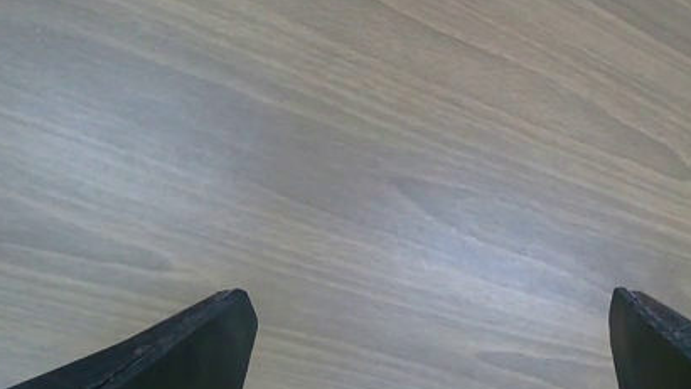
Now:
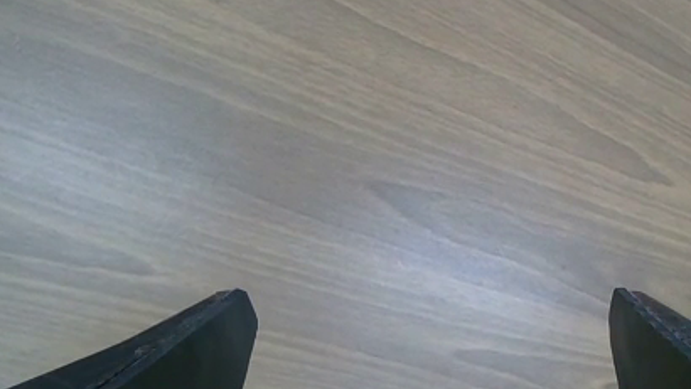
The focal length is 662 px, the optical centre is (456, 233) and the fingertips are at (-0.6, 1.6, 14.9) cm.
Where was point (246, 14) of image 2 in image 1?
[270, 4]
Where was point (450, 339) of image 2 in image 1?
[475, 341]
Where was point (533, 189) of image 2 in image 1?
[563, 187]
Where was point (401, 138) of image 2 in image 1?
[427, 134]
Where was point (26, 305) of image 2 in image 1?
[45, 300]
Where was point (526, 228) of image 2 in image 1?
[555, 227]
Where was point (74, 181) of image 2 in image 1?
[95, 174]
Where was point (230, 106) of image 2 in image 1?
[252, 100]
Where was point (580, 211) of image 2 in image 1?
[612, 210]
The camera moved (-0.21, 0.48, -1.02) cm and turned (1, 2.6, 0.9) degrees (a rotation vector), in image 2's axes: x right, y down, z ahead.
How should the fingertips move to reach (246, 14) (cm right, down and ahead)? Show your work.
Same point in image 1: (270, 4)
Lens distortion: small, but there's too little parallax to triangulate reliably
Depth ≈ 30.1 cm
Right of the camera = (x − centre x) × depth / focal length = (246 − 456) × 30.1 / 662 = -9.5 cm
Down from the camera = (y − centre y) × depth / focal length = (14 − 233) × 30.1 / 662 = -10.0 cm
Offset = (right, down, depth) − fingertips = (-9.5, -10.0, 30.1) − (-0.6, 1.6, 14.9) = (-8.9, -11.6, 15.2) cm
Between the fingers? no
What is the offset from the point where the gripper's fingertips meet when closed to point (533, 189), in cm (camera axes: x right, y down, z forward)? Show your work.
Same point in image 1: (563, 187)
Lens distortion: small
With the camera's turn undone = (563, 187) rotated by (-1, -2.6, -0.9) degrees = (532, 197)
Shift in y = 197 − 189 = 8 px, too small to triangulate
Depth ≈ 36.3 cm
Right of the camera = (x − centre x) × depth / focal length = (533 − 456) × 36.3 / 662 = 4.2 cm
Down from the camera = (y − centre y) × depth / focal length = (189 − 233) × 36.3 / 662 = -2.4 cm
Offset = (right, down, depth) − fingertips = (4.2, -2.4, 36.3) − (-0.6, 1.6, 14.9) = (4.8, -4.0, 21.4) cm
Between the fingers? no
